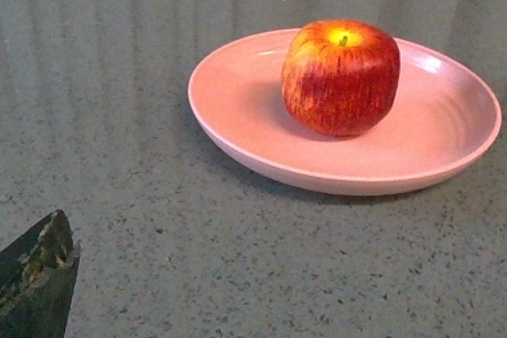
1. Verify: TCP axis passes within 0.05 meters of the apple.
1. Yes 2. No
2.
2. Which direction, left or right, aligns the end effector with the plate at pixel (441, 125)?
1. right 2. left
1.
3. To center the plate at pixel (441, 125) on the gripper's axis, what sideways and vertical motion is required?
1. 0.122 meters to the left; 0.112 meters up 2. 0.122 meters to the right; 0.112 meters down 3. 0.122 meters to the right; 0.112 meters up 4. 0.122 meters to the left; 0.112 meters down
2.
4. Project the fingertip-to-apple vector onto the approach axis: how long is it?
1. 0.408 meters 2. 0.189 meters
2.
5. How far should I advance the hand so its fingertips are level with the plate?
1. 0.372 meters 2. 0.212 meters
2.
